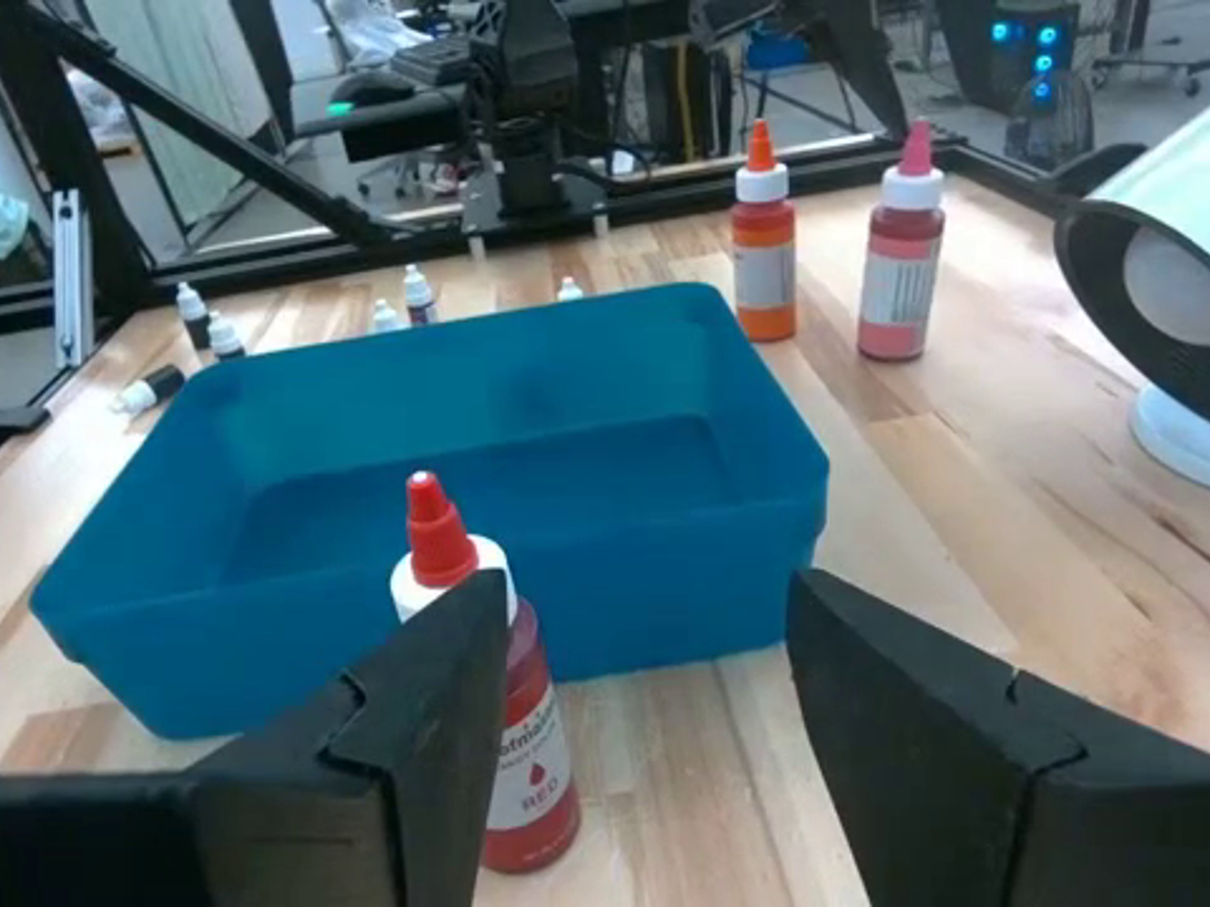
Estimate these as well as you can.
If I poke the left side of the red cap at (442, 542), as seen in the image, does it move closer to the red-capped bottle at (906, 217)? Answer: yes
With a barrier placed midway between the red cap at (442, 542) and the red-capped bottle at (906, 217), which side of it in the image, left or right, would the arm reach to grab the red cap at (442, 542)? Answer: left
